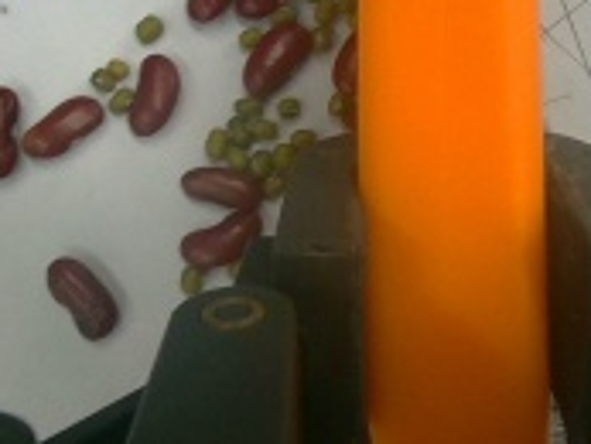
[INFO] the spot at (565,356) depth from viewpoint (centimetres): 7.5
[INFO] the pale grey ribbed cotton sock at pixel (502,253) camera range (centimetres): no pale grey ribbed cotton sock in view
